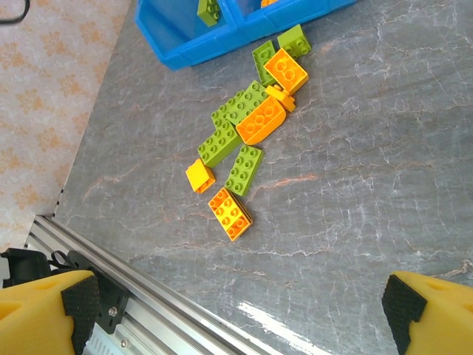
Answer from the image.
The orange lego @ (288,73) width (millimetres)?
about 30 millimetres

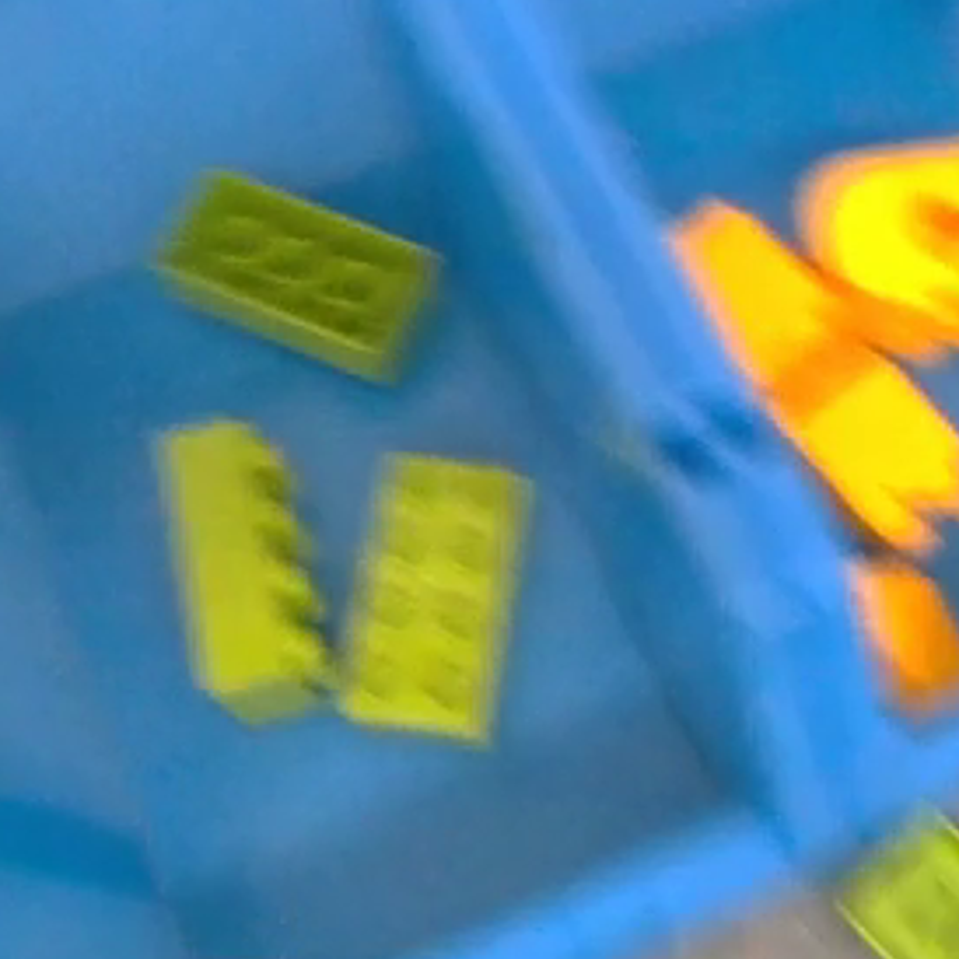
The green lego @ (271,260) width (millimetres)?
about 36 millimetres

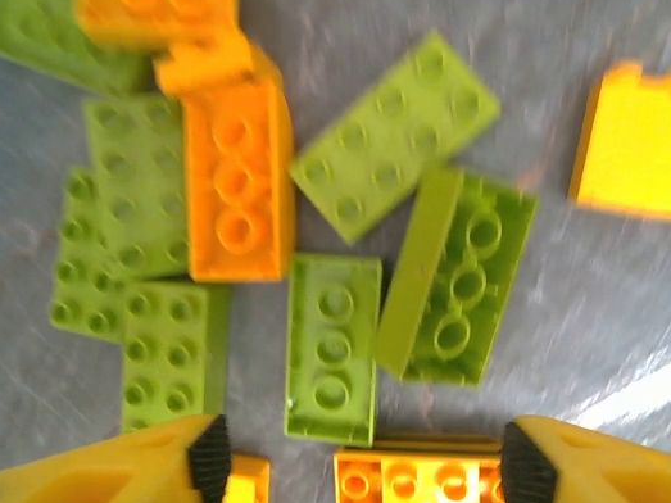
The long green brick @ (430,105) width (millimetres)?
about 30 millimetres

